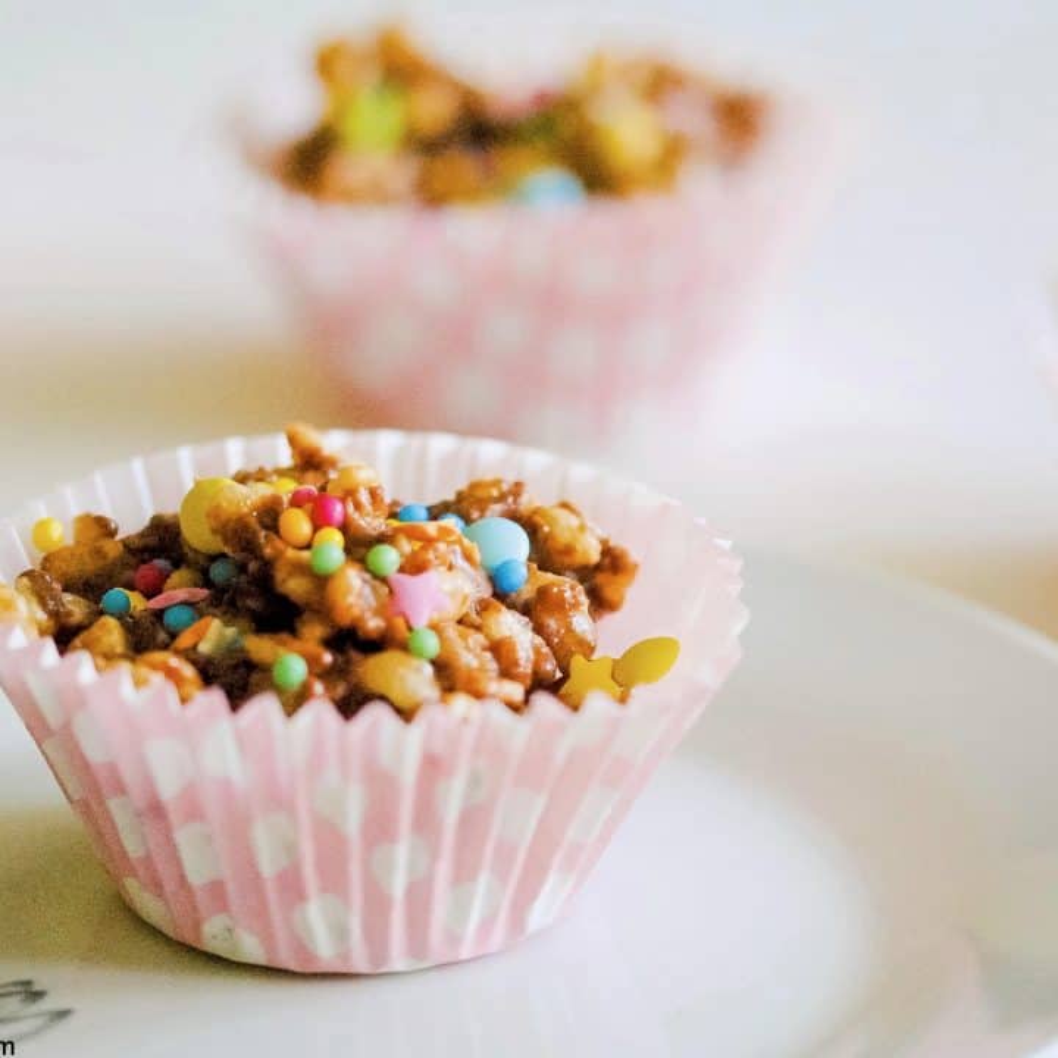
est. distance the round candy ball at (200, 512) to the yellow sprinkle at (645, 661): 1.6 inches
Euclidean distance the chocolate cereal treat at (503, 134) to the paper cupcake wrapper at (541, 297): 1.6 inches
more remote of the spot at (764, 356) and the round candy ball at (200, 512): the spot at (764, 356)
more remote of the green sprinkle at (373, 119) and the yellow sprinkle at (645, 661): the green sprinkle
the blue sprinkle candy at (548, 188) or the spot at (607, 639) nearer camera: the spot at (607, 639)
